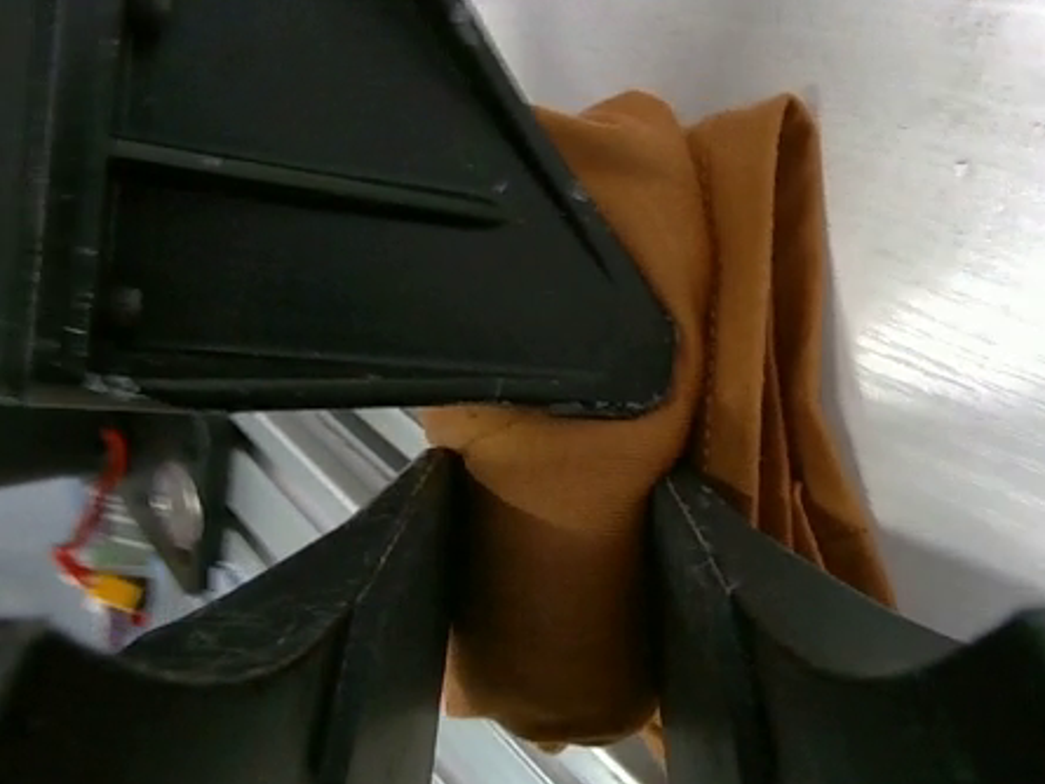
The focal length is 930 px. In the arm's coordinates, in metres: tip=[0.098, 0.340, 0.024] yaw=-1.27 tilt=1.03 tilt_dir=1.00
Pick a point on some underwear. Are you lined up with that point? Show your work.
Underwear: at (747, 287)
Where the gripper would land if lowered vertically: (621, 436)
Gap right in the image ≈ 0.030 m
Gap up in the image ≈ 0.028 m
Image right, in the arm's axes = (cos(yaw), sin(yaw)) = (cos(-1.27), sin(-1.27)) = (0.296, -0.955)
Image up, in the arm's axes = (-sin(yaw), cos(yaw)) = (0.955, 0.296)
Move = gap right × image right + gap up × image up = 0.030 × (0.296, -0.955) + 0.028 × (0.955, 0.296) = (0.036, -0.020) m
New position = tip + move = (0.098, 0.340) + (0.036, -0.020) = (0.134, 0.320) m
Length of the move = √(0.036² + (-0.020)²) = 0.041 m
Lined up (within 0.02 m)? 0.041 ≥ 0.02, so no
